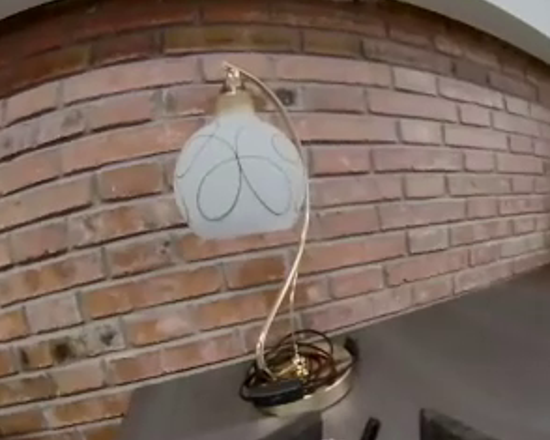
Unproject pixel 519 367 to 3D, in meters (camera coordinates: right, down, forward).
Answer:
(0.309, 0.188, 0.239)

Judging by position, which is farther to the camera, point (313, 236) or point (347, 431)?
point (313, 236)

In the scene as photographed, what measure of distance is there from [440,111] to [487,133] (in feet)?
0.516

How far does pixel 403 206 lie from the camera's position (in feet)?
1.744

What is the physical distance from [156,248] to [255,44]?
1.251 feet

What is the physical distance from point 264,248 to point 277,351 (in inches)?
6.96

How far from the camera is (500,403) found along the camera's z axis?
0.647 feet

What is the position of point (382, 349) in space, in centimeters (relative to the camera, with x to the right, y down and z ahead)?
(16.4, 20.7, 39.6)

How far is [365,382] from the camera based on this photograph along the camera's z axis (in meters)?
0.321

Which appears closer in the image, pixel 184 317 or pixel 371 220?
pixel 184 317

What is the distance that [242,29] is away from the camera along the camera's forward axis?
0.498 metres

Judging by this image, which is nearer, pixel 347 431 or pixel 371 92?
pixel 347 431

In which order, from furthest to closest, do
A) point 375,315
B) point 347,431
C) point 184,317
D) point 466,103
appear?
point 466,103
point 375,315
point 184,317
point 347,431

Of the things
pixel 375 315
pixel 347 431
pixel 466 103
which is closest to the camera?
pixel 347 431

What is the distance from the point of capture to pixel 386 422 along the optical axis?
239 millimetres

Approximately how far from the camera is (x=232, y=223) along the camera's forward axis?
0.847ft

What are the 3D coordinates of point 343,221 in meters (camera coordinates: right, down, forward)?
(0.123, 0.001, 0.513)

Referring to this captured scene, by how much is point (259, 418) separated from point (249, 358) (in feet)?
0.572

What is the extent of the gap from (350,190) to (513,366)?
40.4cm

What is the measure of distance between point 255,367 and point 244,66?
48.2 centimetres

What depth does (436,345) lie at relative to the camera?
1.185 ft

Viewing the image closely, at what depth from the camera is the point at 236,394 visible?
1.224ft

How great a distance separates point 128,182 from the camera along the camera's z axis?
18.46 inches
